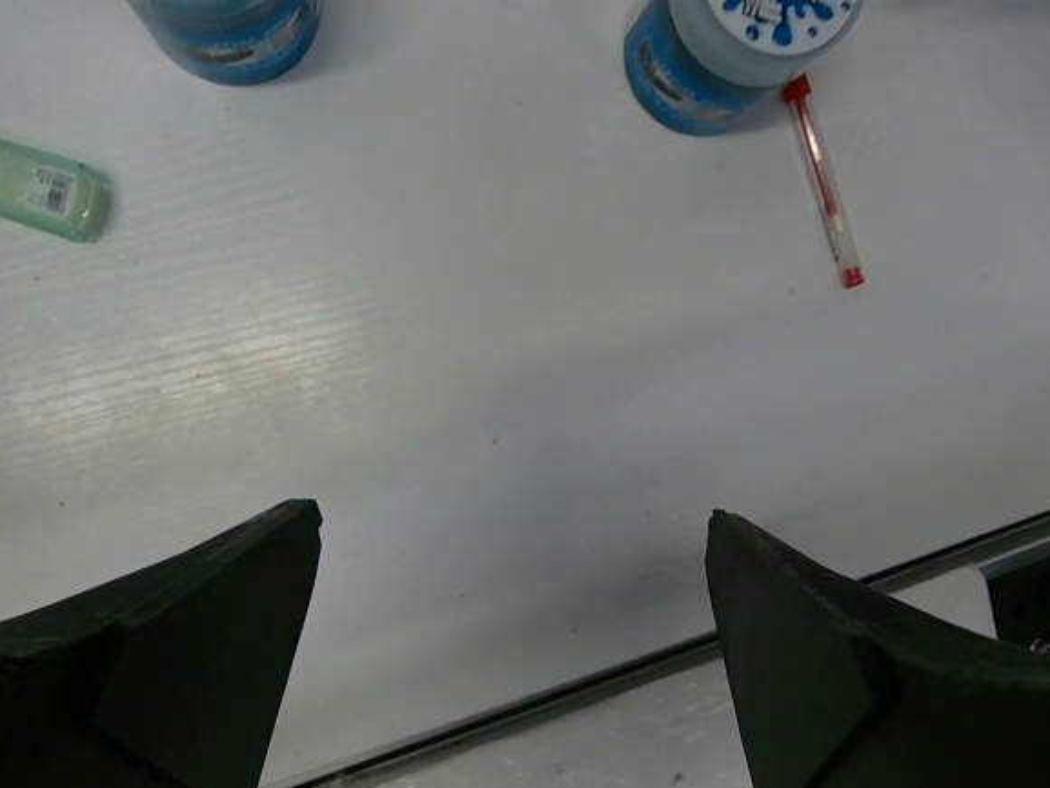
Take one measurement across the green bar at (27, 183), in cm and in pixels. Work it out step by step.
True span ≈ 2.6 cm
Edges: (15, 220), (39, 149)
Span in pixels = √((39 − 15)² + (220 − 149)²) = 75 px
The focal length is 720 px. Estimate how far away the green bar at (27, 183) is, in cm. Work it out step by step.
Distance from the camera = focal length × true span / span in pixels = 720 × 2.6 / 75 = 25.0 cm
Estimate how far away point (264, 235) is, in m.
0.271
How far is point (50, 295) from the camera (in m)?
0.258
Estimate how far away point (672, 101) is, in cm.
27.6
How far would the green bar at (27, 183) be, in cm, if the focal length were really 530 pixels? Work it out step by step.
Distance from the camera = focal length × true span / span in pixels = 530 × 2.6 / 75 = 18.4 cm
